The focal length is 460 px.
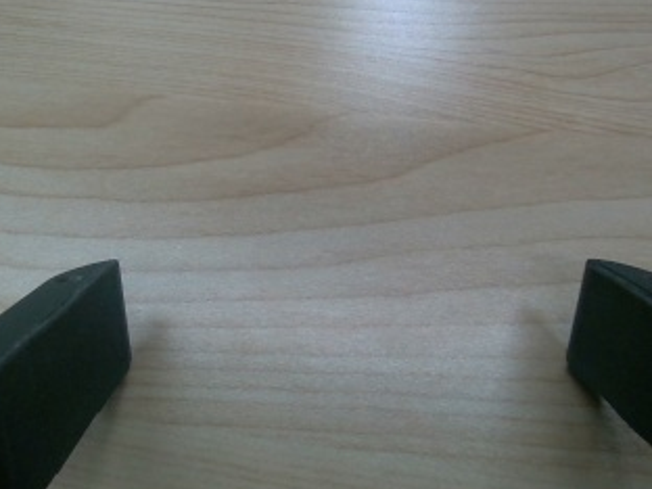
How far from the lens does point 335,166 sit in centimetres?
11.8

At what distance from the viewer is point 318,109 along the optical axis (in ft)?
0.41

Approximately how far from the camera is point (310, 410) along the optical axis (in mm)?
90

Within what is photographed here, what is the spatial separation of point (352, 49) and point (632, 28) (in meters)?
0.09

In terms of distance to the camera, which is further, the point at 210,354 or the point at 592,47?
the point at 592,47

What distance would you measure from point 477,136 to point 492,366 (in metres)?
0.06

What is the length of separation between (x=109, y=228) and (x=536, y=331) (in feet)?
0.33

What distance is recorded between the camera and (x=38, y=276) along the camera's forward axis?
102 mm

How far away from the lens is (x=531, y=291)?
10.3 cm

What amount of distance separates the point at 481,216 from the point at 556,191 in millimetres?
21

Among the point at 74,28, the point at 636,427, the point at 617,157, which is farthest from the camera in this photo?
the point at 74,28

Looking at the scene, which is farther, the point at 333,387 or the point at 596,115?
the point at 596,115

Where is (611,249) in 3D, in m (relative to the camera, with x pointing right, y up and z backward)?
(0.067, -0.001, -0.108)

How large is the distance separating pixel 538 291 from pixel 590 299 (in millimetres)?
24

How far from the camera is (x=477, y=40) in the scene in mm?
140

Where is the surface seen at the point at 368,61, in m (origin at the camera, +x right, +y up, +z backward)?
(0.013, 0.054, -0.136)

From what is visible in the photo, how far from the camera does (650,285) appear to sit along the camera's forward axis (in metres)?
0.07

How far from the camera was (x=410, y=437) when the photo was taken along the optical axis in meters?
0.09

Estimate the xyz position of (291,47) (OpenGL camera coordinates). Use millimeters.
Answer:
(-11, 60, -138)

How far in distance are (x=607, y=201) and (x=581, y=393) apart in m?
0.05

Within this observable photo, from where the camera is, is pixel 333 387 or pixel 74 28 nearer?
pixel 333 387

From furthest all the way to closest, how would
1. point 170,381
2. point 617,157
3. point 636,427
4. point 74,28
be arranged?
point 74,28
point 617,157
point 170,381
point 636,427

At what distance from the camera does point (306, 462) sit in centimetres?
8.6
